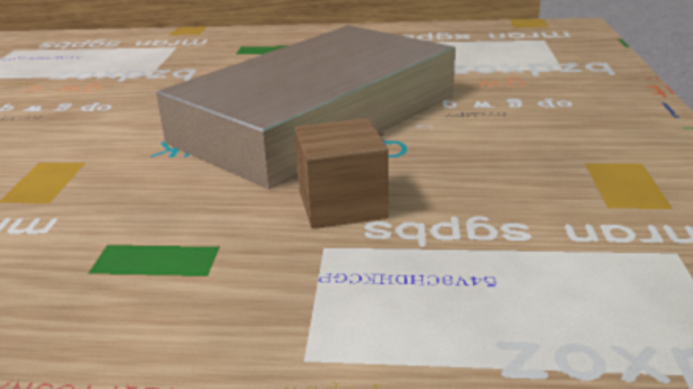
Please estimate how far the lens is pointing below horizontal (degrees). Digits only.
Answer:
29
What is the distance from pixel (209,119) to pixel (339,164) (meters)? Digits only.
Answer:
0.087
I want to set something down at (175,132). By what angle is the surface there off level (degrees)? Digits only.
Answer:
90
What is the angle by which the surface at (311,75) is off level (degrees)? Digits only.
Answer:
0
